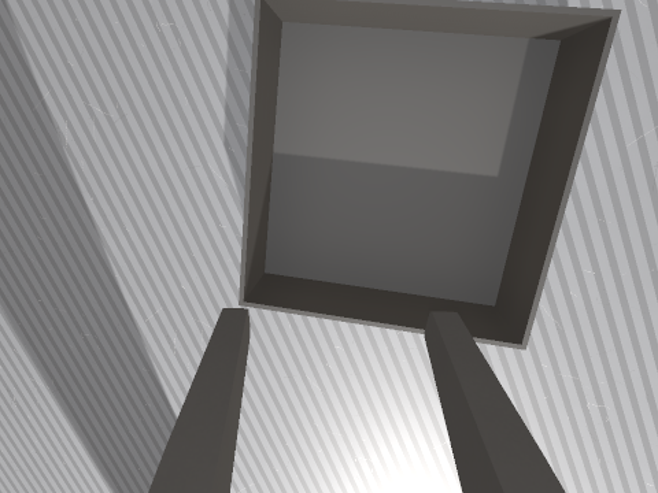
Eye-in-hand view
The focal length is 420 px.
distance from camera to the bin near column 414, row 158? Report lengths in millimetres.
Approximately 275 millimetres.

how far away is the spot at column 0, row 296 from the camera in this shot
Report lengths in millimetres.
Maybe 340 millimetres.

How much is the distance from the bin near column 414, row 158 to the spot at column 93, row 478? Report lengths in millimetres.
approx 413 millimetres

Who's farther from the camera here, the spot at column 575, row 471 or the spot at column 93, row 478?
The spot at column 93, row 478 sits farther back.

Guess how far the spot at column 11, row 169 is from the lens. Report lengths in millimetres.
About 307 millimetres.

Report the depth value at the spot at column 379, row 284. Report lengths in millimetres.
It's about 301 millimetres away.

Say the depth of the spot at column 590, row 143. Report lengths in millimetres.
Maybe 267 millimetres.

